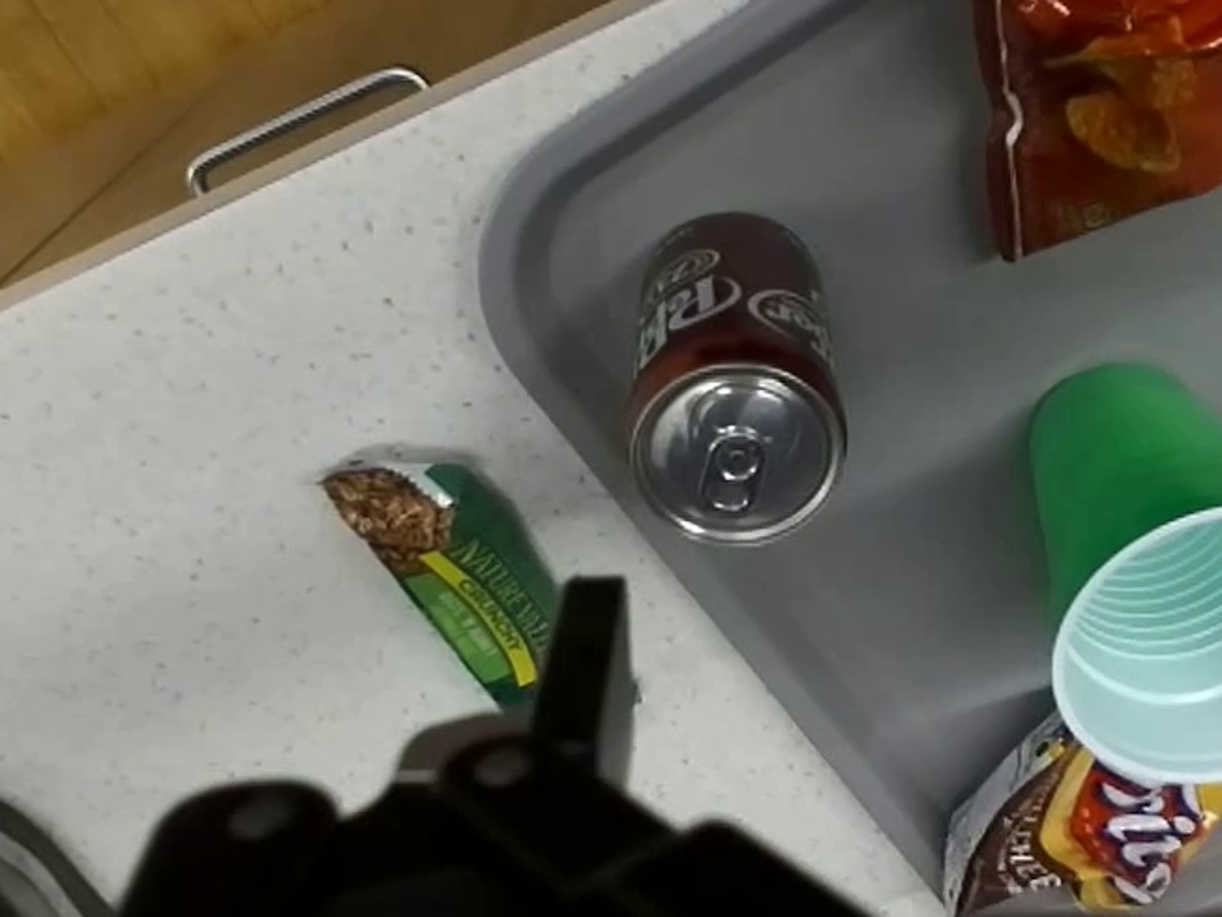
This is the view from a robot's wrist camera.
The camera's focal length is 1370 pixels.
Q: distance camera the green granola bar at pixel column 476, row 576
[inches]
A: 18.1 in
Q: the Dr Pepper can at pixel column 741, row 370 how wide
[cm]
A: 5.1 cm
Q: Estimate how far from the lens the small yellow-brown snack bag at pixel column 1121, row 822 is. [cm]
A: 52.3 cm
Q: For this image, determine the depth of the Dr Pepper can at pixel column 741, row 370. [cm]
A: 33.6 cm
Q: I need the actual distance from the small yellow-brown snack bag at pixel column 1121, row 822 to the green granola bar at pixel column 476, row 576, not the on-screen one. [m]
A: 0.262 m
